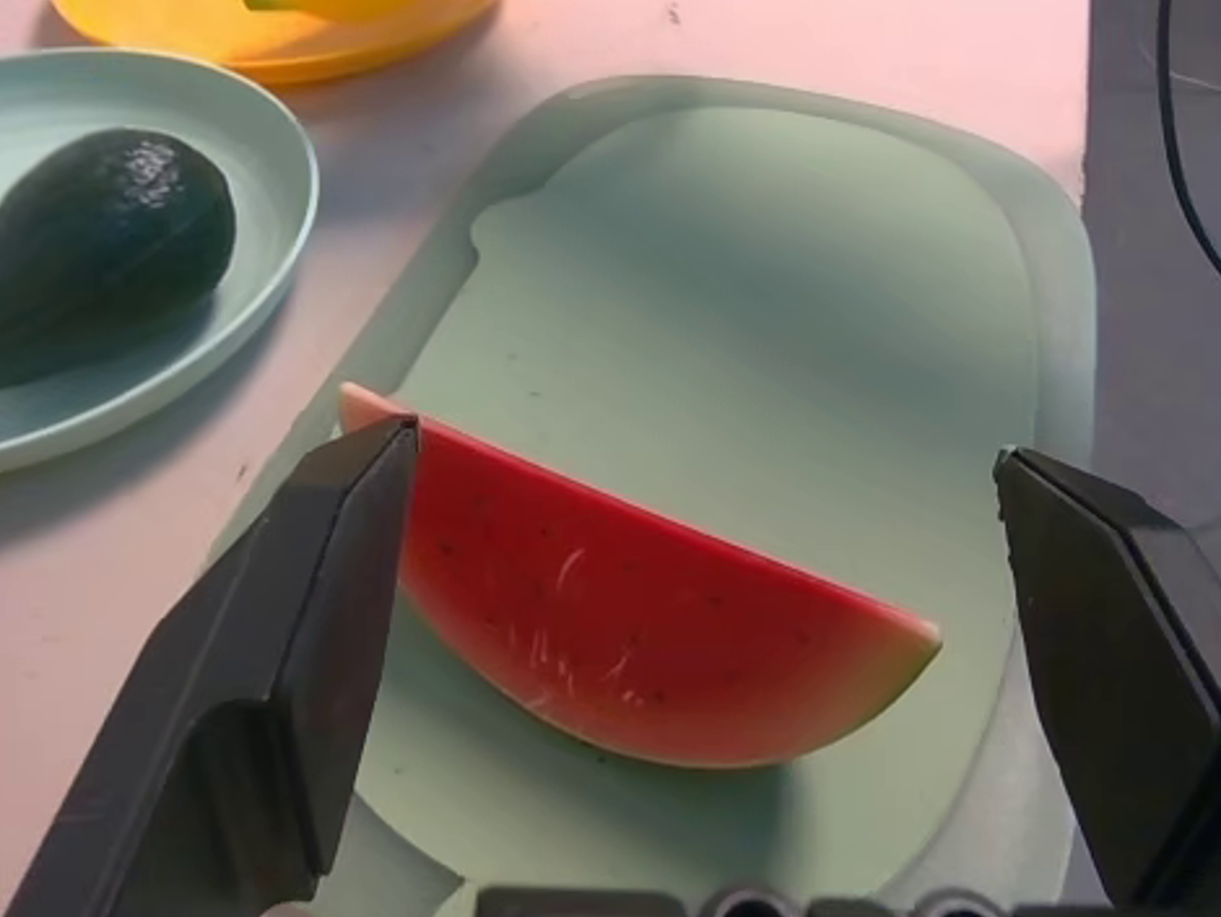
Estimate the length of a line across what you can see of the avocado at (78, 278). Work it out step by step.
Real size ≈ 5.3 cm
Edge pixels: (20, 180), (122, 352)
Size in the image = sqrt((122 - 20)^2 + (352 - 180)^2) = 200 px
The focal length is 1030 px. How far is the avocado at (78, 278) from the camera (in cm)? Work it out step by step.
Depth = focal length * real size / size in the image = 1030 * 5.3 / 200 = 27.3 cm
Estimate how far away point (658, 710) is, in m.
0.202
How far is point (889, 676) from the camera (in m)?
0.177
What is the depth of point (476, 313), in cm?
31.9
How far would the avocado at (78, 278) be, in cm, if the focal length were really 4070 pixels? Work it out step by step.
Depth = focal length * real size / size in the image = 4070 * 5.3 / 200 = 107.9 cm
